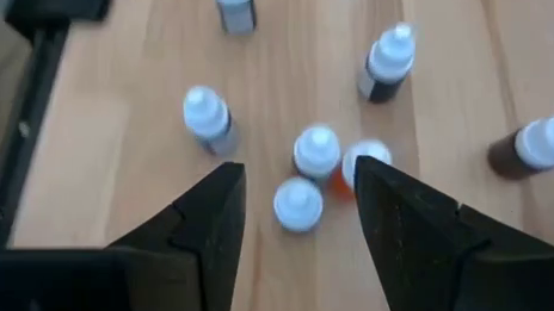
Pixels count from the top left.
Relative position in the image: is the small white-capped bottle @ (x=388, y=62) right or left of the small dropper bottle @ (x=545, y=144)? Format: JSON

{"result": "left"}

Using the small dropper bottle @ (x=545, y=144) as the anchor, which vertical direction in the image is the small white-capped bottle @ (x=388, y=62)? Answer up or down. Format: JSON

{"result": "up"}

